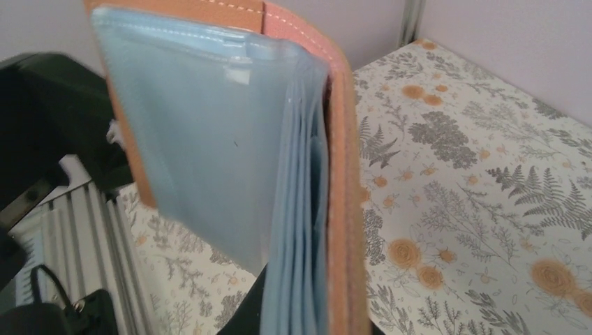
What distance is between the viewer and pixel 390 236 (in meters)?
0.41

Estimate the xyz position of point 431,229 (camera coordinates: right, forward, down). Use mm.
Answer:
(184, 410, 82)

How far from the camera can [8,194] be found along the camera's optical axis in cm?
13.5

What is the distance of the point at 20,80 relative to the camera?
0.12m

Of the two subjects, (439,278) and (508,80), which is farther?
(508,80)

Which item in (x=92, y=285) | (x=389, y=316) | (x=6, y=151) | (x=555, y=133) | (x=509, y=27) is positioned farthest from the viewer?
(x=509, y=27)

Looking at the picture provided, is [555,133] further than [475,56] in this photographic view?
No

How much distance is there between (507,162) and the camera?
0.46 metres

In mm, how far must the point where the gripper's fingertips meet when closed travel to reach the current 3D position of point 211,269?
355

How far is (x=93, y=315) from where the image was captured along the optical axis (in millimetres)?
387

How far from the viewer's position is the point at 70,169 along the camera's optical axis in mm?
497

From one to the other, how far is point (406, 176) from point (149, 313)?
41.0 cm

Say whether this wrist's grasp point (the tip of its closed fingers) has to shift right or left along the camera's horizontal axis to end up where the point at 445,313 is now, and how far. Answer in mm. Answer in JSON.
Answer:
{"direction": "right", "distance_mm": 173}

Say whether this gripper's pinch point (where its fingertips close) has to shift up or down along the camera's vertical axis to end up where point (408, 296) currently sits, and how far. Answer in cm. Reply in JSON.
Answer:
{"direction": "down", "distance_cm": 12.1}

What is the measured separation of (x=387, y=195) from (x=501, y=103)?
0.950ft

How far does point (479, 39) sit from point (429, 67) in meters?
0.10

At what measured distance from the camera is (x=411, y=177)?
1.520 feet

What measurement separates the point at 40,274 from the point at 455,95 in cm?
73.9

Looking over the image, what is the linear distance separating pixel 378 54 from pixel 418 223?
1.445 ft

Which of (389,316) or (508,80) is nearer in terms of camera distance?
(389,316)

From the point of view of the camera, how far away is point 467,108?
1.751 ft

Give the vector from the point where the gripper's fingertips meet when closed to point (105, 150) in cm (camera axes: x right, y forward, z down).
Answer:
(-9.8, 5.5, -4.4)

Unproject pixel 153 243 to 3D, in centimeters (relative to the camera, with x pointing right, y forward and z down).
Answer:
(-21.4, 44.6, 11.0)

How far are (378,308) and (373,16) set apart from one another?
1.792ft

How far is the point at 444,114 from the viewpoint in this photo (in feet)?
1.74

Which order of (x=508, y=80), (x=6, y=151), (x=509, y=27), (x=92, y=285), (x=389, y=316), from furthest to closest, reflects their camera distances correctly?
1. (x=508, y=80)
2. (x=509, y=27)
3. (x=92, y=285)
4. (x=389, y=316)
5. (x=6, y=151)

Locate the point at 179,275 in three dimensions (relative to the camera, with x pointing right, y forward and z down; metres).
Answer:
(-0.164, 0.414, 0.146)
